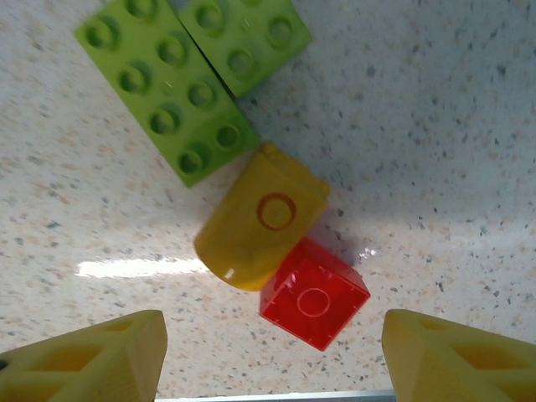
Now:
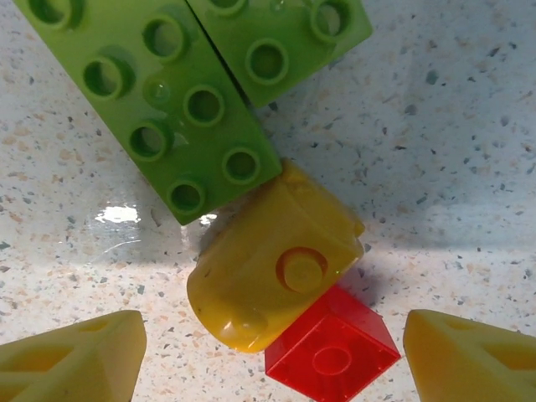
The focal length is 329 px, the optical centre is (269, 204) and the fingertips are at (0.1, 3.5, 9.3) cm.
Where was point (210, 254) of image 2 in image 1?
[210, 216]
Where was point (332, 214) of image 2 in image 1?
[298, 172]
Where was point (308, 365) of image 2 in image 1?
[294, 307]
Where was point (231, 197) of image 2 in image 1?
[222, 163]
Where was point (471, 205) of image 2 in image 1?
[421, 171]
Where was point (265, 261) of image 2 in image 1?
[248, 208]
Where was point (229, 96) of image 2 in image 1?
[216, 88]
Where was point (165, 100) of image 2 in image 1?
[172, 94]
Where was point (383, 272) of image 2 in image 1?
[357, 234]
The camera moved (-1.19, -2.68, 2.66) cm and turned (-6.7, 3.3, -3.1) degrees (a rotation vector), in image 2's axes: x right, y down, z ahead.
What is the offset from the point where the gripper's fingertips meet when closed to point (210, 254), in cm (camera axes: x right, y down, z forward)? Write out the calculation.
Match in image 1: (210, 216)
Lens distortion: small
Corrected for the turn = (210, 216) rotated by (6.7, -3.3, 3.1) degrees = (190, 174)
Disparity in y = 174 - 254 = -80 px
Pixels from centre = 174 - 204 = -30 px
Depth = (focal length · move down - pixels from centre · move ahead) / disparity = (329 · (-2.68) - (-30) · 2.66) / (-80) = (-881.72 - (-79.8)) / (-80) = -801.92 / (-80) = 10.0 cm
Right of the camera = (x - centre x) · depth / focal length = (210 - 269) · 10.0 / 329 = -1.8 cm
Down from the camera = (y - centre y) · depth / focal length = (254 - 204) · 10.0 / 329 = 1.5 cm
Offset = (right, down, depth) - fingertips = (-1.8, 1.5, 10.0) - (0.1, 3.5, 9.3) = (-1.9, -2.0, 0.7) cm
Is that point where the fingertips would close? maybe
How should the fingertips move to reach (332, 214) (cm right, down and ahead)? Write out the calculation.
Match in image 1: (298, 172)
Lens distortion: small
Corrected for the turn = (298, 172) rotated by (6.7, -3.3, 3.1) degrees = (282, 134)
Disparity in y = 134 - 214 = -80 px
Pixels from centre = 134 - 204 = -70 px
Depth = (focal length · move down - pixels from centre · move ahead) / disparity = (329 · (-2.68) - (-70) · 2.66) / (-80) = (-881.72 - (-186.2)) / (-80) = -695.52 / (-80) = 8.7 cm
Right of the camera = (x - centre x) · depth / focal length = (332 - 269) · 8.7 / 329 = 1.7 cm
Down from the camera = (y - centre y) · depth / focal length = (214 - 204) · 8.7 / 329 = 0.3 cm
Offset = (right, down, depth) - fingertips = (1.7, 0.3, 8.7) - (0.1, 3.5, 9.3) = (1.6, -3.2, -0.6) cm
Is that point where the fingertips would close? no
